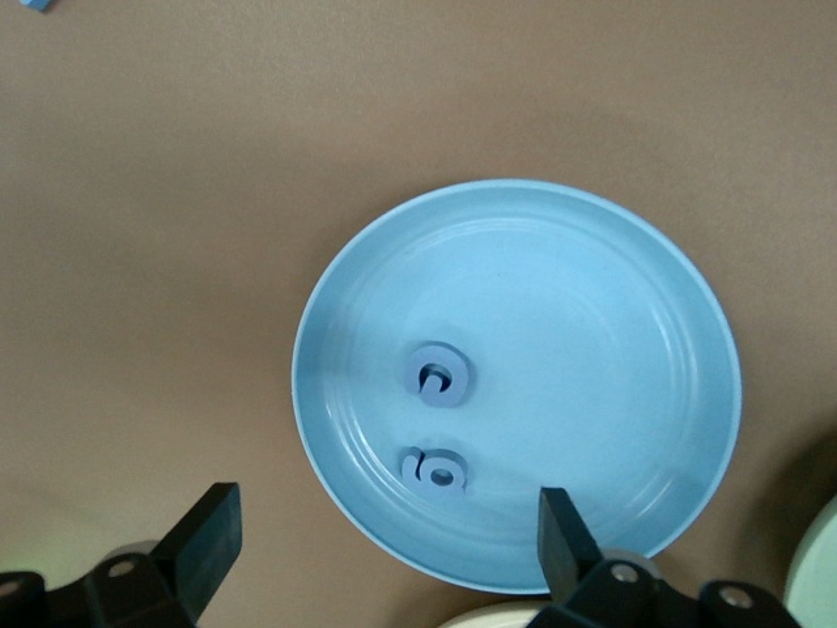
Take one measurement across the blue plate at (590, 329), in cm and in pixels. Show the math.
Physical span ≈ 19.6 cm
Edges: (307, 453), (723, 313)
Span in the image = sqrt((723 - 307)^2 + (453 - 313)^2) = 439 px
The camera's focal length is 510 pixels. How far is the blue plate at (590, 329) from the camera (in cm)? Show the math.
Depth = focal length * physical span / span in the image = 510 * 19.6 / 439 = 22.8 cm
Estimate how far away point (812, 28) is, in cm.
19.3
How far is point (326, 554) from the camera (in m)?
0.295
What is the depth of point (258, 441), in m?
0.286
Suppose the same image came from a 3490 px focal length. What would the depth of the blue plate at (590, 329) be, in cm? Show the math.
Depth = focal length * physical span / span in the image = 3490 * 19.6 / 439 = 155.8 cm
